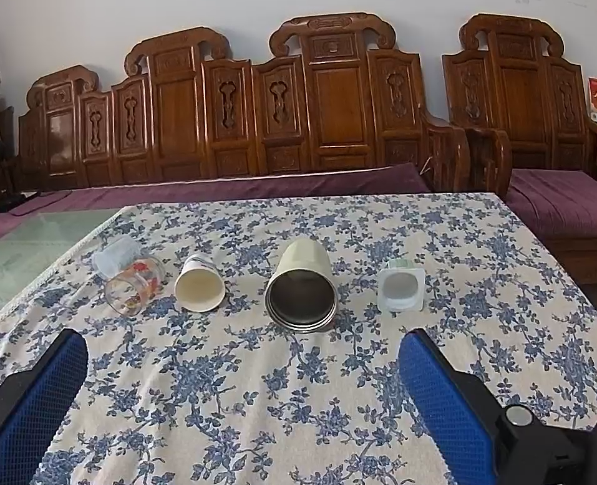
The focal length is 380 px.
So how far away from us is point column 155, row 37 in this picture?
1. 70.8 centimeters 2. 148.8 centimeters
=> 2.
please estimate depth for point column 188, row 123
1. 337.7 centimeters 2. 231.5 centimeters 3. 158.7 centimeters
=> 3.
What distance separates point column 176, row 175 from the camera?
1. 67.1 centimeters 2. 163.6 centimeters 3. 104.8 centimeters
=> 2.
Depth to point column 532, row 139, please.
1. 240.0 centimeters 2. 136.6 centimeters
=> 2.
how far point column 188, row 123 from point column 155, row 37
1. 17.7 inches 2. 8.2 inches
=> 1.
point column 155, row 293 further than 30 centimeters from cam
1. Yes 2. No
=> 1.
